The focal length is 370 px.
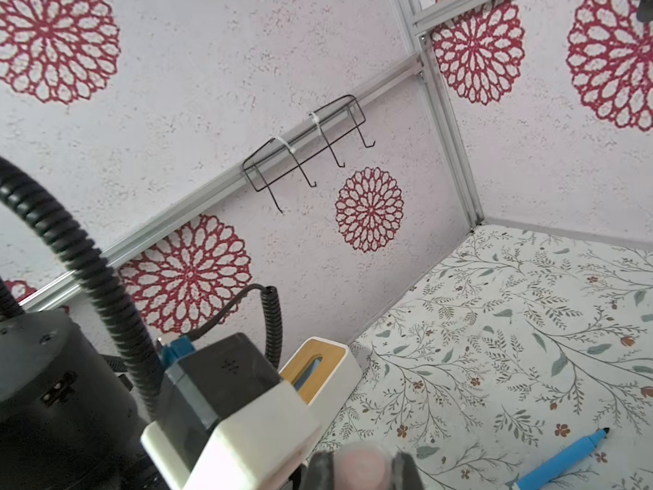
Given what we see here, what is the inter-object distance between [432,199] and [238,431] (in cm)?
80.4

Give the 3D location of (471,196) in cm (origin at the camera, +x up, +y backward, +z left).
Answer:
(11.0, -86.2, -35.8)

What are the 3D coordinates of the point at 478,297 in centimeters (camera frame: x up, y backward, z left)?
(-9.0, -63.7, -28.1)

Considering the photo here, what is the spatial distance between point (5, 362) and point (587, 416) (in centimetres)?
51.2

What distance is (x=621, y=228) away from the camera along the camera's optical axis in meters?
0.58

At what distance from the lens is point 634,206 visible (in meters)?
0.55

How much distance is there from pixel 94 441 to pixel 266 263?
1.781ft

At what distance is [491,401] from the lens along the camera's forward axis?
46.6cm

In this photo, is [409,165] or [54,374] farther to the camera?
[409,165]

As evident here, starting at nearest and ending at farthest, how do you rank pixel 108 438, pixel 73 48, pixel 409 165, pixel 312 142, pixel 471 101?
pixel 108 438, pixel 73 48, pixel 312 142, pixel 471 101, pixel 409 165

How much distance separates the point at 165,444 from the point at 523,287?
0.62 m

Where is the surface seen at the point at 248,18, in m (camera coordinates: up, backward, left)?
(0.342, -0.629, 0.122)

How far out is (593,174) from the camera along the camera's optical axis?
585mm

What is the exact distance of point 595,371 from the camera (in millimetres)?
423

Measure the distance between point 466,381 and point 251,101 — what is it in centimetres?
55.1

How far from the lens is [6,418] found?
13.8 cm

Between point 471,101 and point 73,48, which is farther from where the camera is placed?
point 471,101

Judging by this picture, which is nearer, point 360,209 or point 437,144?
point 360,209

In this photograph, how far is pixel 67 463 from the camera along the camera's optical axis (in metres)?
0.16

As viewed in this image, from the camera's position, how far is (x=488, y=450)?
1.368ft

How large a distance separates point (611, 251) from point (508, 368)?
27.3 centimetres

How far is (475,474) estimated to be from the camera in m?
0.41

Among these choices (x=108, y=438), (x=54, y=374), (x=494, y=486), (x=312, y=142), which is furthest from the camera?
(x=312, y=142)
